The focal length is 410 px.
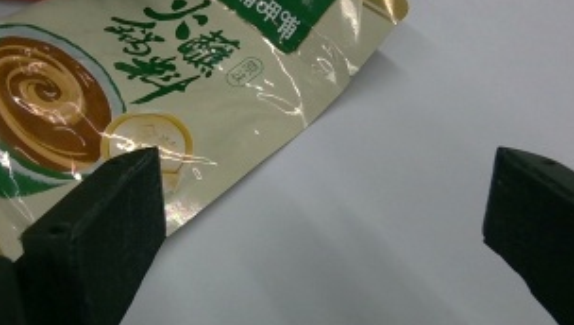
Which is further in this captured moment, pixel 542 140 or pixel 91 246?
pixel 542 140

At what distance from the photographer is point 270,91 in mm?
165

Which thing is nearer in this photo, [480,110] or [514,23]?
[480,110]

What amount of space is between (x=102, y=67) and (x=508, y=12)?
7.62 inches

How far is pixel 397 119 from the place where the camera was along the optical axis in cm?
16.6

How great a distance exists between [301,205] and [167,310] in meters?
0.05

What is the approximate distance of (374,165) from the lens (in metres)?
0.16

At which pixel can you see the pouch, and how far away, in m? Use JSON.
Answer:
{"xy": [146, 76], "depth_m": 0.154}

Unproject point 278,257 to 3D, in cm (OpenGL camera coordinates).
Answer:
(-0.3, -3.1, -13.6)

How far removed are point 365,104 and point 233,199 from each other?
6.8cm

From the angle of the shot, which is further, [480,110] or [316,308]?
[480,110]

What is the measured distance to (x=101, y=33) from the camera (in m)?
0.16

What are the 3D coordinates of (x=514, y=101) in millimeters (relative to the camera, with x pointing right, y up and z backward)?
(99, 27, -176)

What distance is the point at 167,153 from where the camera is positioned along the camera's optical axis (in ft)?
0.46

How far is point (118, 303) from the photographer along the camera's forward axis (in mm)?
72

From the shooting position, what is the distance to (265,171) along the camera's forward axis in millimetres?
151

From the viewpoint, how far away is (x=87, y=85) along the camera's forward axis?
143 mm

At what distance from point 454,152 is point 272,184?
0.07 metres
